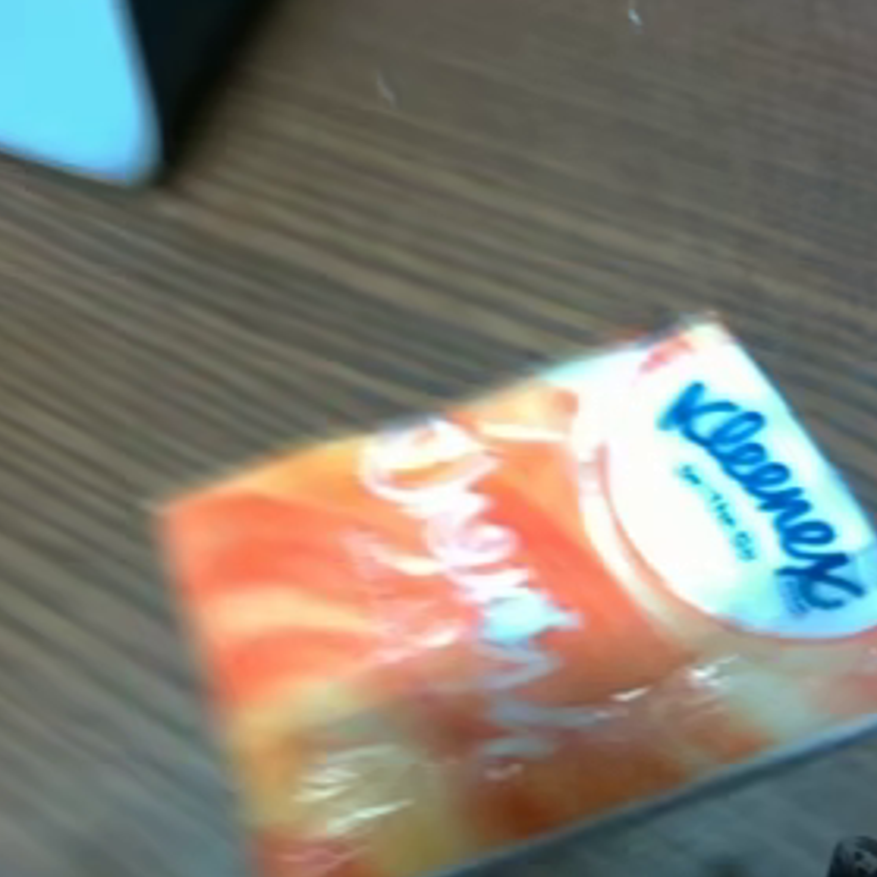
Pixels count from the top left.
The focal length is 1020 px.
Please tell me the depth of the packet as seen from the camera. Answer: about 10.8 centimetres
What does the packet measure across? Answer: about 4.7 centimetres
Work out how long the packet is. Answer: about 7.1 centimetres
